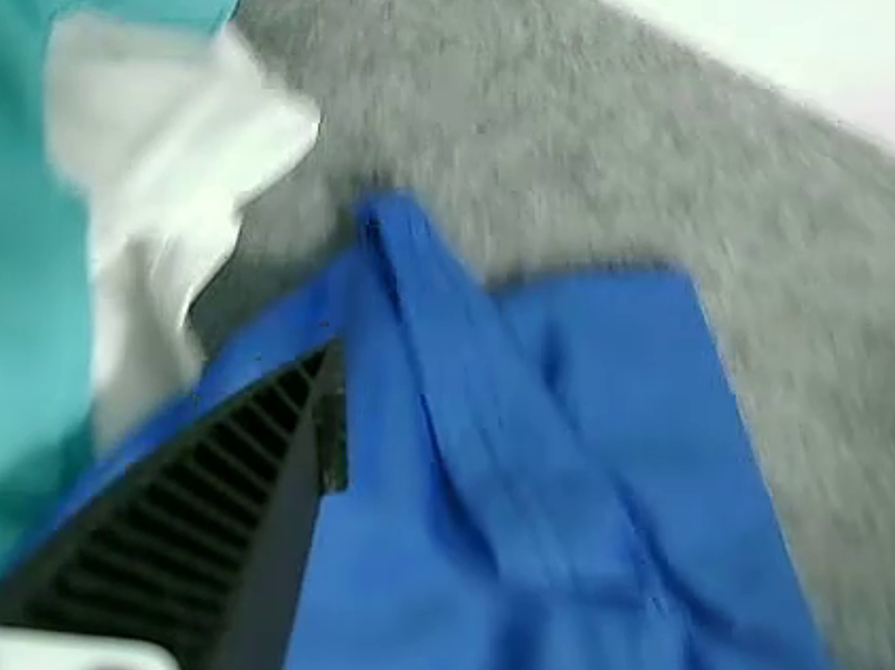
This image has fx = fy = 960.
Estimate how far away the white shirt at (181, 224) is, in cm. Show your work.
True size: about 8.7 cm
Edge pixels: (181, 30), (181, 389)
Size in the image = 389 - 30 = 359 px
Depth = focal length * true size / size in the image = 960 * 8.7 / 359 = 23.3 cm
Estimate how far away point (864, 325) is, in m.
0.267
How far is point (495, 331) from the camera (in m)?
0.235
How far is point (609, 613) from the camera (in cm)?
22.9
